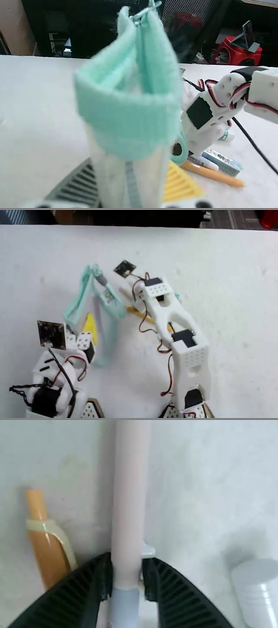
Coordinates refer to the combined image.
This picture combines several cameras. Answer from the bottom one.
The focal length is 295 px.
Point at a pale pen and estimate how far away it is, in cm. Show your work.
Position in the image: (130, 477)
Endpoints: (112, 519), (144, 520)
Apparent span = sqrt((144 - 112)^2 + (520 - 519)^2) = 32 px
Physical span: about 1.2 cm
Depth = focal length * physical span / apparent span = 295 * 1.2 / 32 = 11.1 cm
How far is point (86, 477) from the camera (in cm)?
11.0
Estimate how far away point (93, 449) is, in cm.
10.8
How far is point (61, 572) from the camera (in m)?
0.11
